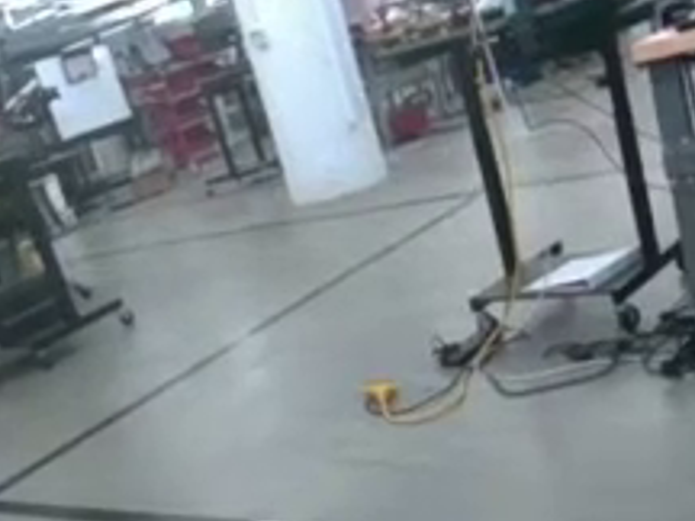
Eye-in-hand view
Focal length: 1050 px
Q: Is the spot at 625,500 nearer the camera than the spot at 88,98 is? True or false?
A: True.
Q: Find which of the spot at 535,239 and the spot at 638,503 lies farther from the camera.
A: The spot at 535,239.
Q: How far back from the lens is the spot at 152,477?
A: 10.2 ft.
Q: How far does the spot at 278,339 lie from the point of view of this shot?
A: 13.4 ft.
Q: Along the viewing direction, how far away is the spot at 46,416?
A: 12.9 ft.
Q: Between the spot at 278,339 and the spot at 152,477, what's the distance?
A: 3.6 ft.
